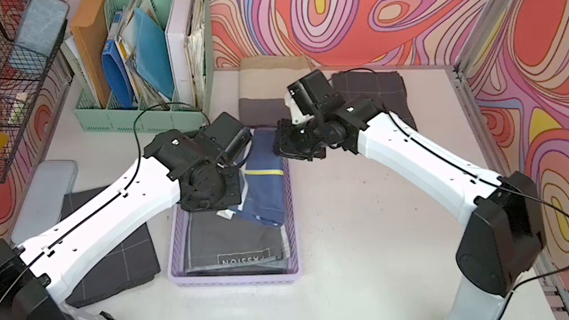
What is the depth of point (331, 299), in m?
0.829
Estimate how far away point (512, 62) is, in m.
1.040
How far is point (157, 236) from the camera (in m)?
0.911
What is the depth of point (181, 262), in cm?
86.2
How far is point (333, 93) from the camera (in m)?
0.676
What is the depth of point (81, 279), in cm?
44.7
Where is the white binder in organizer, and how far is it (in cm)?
(176, 33), 93.2 cm
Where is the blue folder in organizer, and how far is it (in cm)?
(113, 64), 97.0 cm
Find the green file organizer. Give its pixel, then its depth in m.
(157, 42), 0.954 m
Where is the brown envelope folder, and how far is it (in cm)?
(91, 22), 84.6 cm
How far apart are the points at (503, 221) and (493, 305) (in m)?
0.156
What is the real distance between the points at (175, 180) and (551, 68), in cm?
87.2
